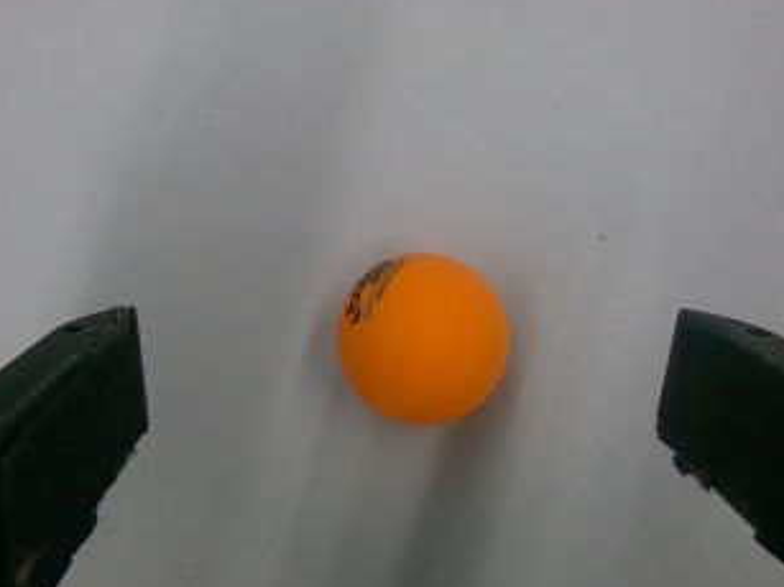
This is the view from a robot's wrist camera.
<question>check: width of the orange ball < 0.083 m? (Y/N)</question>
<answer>Y</answer>
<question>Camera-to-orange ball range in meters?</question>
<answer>It's 0.117 m away.</answer>
